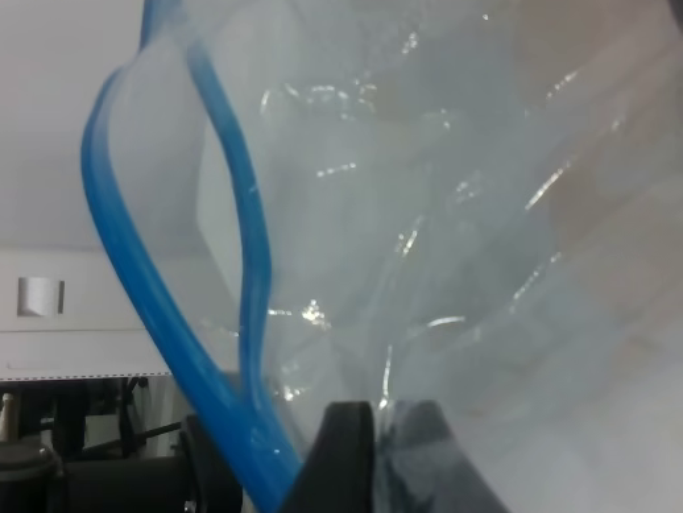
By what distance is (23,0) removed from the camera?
2.618 ft

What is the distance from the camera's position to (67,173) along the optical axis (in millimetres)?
888

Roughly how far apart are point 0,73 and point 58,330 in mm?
817

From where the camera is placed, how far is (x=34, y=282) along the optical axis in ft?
4.882

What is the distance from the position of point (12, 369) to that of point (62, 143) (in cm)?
82.5

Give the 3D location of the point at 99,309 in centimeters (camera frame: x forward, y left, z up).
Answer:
(155.2, 46.8, -10.2)

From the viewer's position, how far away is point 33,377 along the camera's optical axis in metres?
1.561

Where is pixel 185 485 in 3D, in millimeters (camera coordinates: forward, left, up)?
(586, 114, -168)

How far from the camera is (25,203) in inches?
35.17

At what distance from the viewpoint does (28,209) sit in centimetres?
89.8

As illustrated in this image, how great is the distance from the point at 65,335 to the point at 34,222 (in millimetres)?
703

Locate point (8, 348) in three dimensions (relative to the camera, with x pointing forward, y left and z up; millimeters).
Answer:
(1527, 630, -175)

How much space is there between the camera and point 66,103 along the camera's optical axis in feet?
2.799

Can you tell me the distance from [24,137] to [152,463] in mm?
431

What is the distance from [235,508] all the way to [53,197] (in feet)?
1.552

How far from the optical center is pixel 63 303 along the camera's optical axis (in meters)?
1.527

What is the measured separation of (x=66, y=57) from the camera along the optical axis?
2.733 ft
